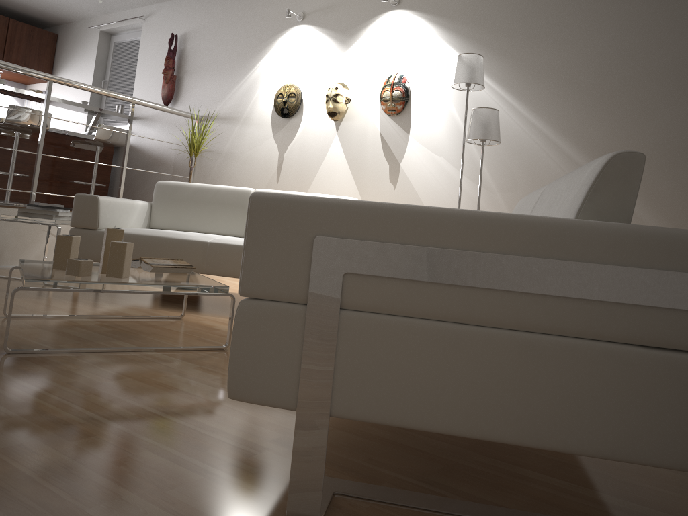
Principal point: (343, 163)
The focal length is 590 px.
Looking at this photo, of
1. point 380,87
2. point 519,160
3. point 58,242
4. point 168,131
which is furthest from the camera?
point 168,131

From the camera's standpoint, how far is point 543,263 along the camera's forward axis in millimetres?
1021

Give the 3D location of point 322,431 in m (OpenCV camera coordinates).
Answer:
(-0.04, 0.48, 1.05)

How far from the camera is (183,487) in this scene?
113 centimetres

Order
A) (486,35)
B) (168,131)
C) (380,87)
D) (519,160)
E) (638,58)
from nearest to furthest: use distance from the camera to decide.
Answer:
(638,58) → (519,160) → (486,35) → (380,87) → (168,131)

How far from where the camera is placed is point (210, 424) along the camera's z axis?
4.87 feet

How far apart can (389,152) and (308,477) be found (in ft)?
11.8

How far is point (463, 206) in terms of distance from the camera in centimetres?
413

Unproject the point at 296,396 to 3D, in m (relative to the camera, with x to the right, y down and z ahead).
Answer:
(-0.09, 0.42, 1.07)

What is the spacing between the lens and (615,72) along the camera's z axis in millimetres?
3686

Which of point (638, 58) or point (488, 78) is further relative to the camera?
point (488, 78)

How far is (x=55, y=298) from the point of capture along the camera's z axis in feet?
10.4

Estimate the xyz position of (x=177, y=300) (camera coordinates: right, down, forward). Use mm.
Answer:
(-995, 819, 3522)

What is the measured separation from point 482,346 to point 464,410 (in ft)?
0.37

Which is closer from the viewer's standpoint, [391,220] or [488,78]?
[391,220]

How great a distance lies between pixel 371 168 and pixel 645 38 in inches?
81.8

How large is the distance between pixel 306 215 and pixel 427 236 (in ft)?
0.75

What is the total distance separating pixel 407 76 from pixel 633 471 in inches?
135

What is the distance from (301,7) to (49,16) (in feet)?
12.9

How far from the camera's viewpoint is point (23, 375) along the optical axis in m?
1.75

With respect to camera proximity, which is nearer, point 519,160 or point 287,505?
point 287,505

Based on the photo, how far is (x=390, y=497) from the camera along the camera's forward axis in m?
1.16

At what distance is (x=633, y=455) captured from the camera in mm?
963
